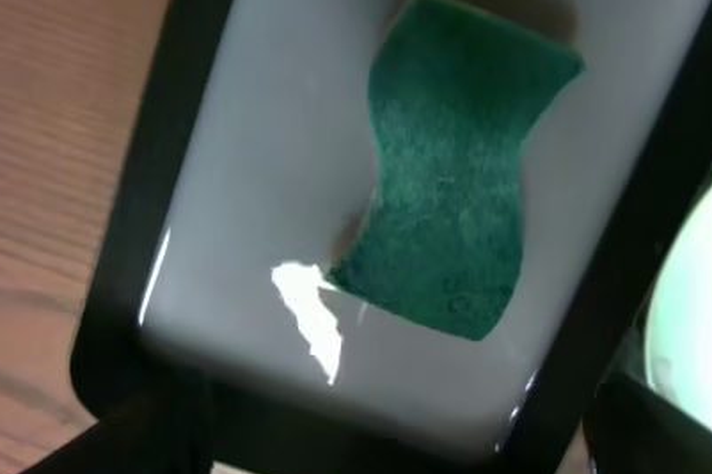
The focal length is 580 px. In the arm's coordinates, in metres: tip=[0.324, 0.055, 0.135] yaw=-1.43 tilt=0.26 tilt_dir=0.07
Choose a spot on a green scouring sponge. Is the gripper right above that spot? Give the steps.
Green scouring sponge: pixel (471, 75)
Where the gripper would land: (393, 221)
Gap right in the image ~ 0.027 m
Gap up in the image ~ 0.053 m
Image right, in the arm's axes = (cos(yaw), sin(yaw)) = (cos(-1.43), sin(-1.43)) = (0.140, -0.990)
Image up, in the arm's axes = (-sin(yaw), cos(yaw)) = (0.990, 0.140)
Move = gap right * image right + gap up * image up = 0.027 * (0.140, -0.990) + 0.053 * (0.990, 0.140) = (0.056, -0.019) m
Goal = tip + move = (0.324, 0.055) + (0.056, -0.019) = (0.380, 0.036) m
Distance to move = sqrt(0.056**2 + (-0.019)**2) = 0.059 m
Lined up (within 0.02 m)? 0.059 >= 0.02, so no
